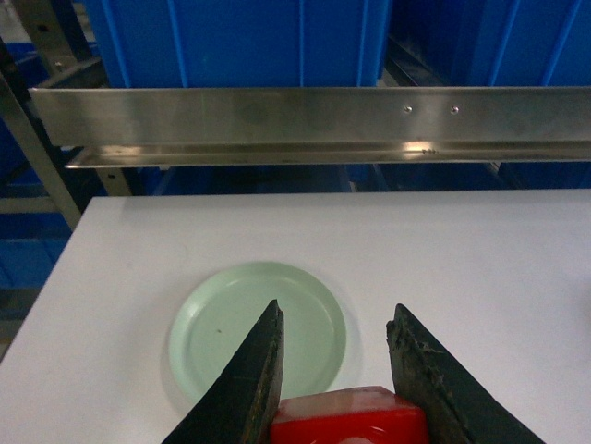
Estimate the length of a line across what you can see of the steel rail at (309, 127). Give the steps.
Physical span ≈ 9.2 cm
Edge pixels: (309, 88), (309, 164)
Span in the image = 164 - 88 = 76 px
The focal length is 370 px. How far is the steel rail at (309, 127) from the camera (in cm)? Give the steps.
Distance = focal length × physical span / span in the image = 370 × 9.2 / 76 = 44.8 cm
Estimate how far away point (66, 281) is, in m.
0.447
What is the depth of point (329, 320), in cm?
40.8
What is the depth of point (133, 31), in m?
0.377
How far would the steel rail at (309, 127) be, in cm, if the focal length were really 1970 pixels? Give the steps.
Distance = focal length × physical span / span in the image = 1970 × 9.2 / 76 = 238.5 cm
